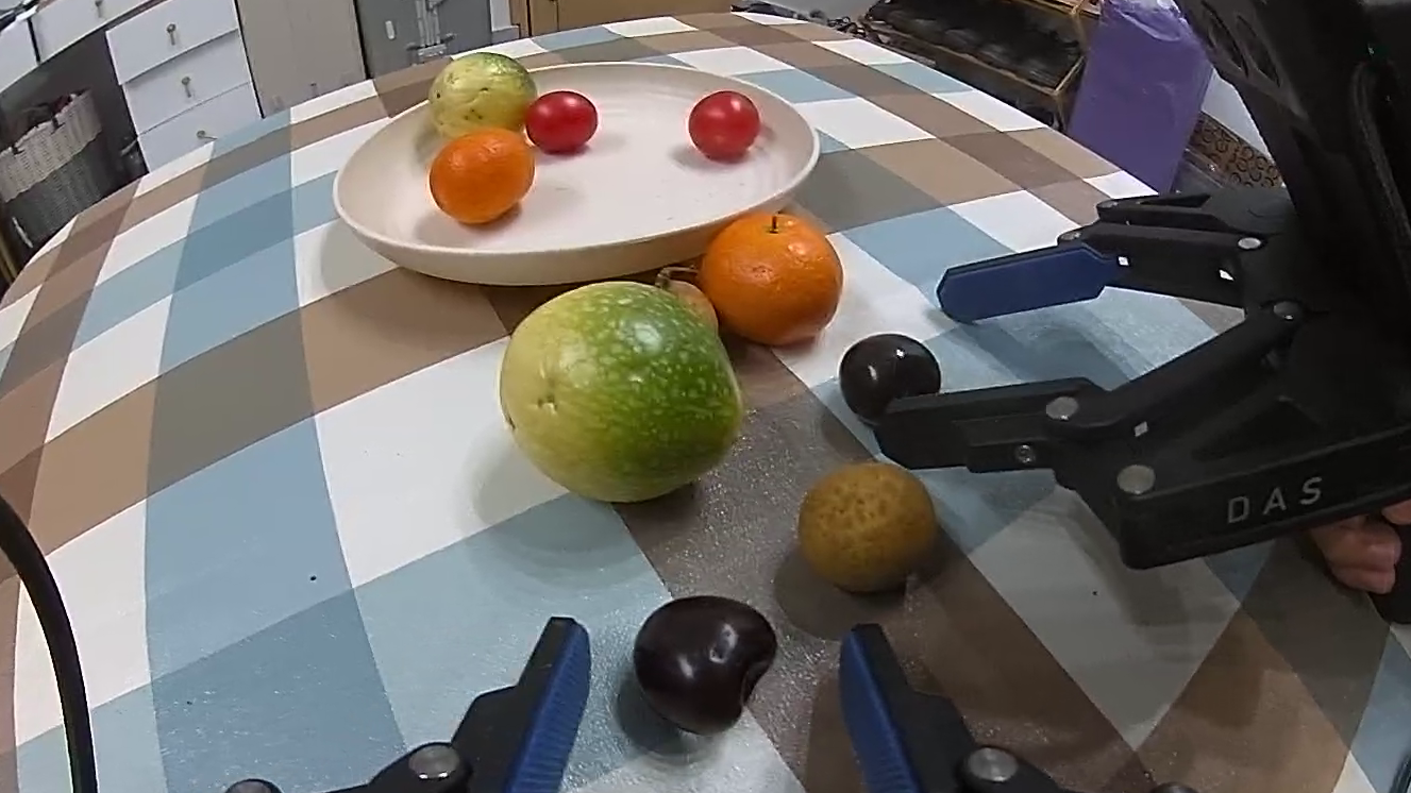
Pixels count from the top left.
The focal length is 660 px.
Thinking about the plate at 634,201, would the dark plum at 699,653 need to go farther away from the camera or closer to the camera to end up in the same spot? Format: JSON
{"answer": "farther"}
Express, in the camera's frame, the shift needed to bring the dark plum at 699,653 to the location of the orange at 770,273: left/right, up/down, forward/back. [centimetres] Count right and down and forward as positive. Format: JSON
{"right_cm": 2, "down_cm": -8, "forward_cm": 6}
Is the dark plum at 699,653 too wide relative to a 4 cm gripper opening? Format: JSON
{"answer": false}
Quick check: is the speckled green fruit at 622,398 less than 3 cm wide? Format: JSON
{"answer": false}
